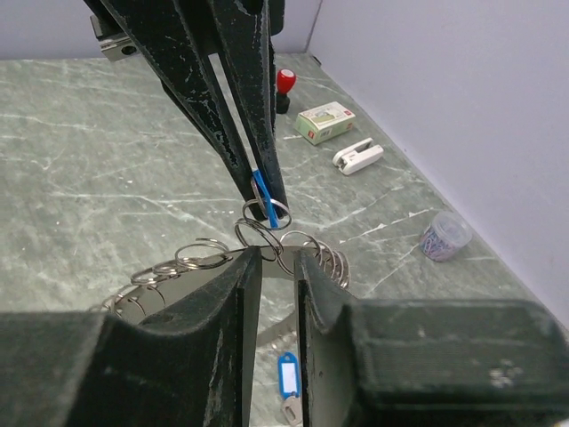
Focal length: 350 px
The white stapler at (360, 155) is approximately 4 cm in width.
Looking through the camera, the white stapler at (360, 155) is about 61 cm away.
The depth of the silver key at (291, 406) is 35 cm.
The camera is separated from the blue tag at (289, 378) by 37 cm.
